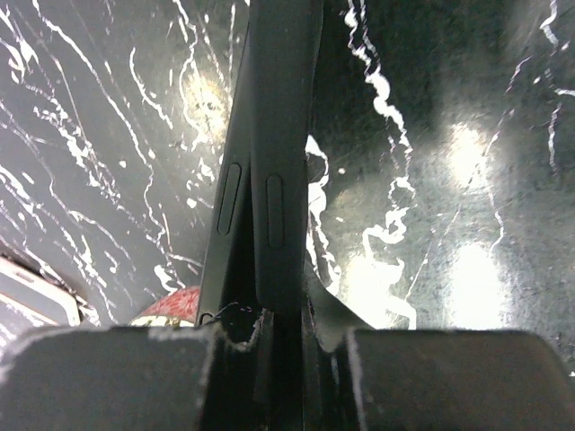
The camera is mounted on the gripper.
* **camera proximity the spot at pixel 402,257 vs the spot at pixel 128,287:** The spot at pixel 402,257.
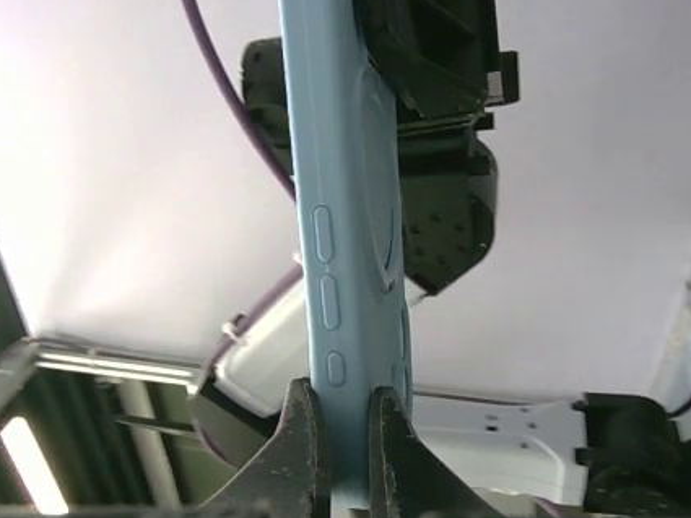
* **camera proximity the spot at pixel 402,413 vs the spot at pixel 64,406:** The spot at pixel 402,413.
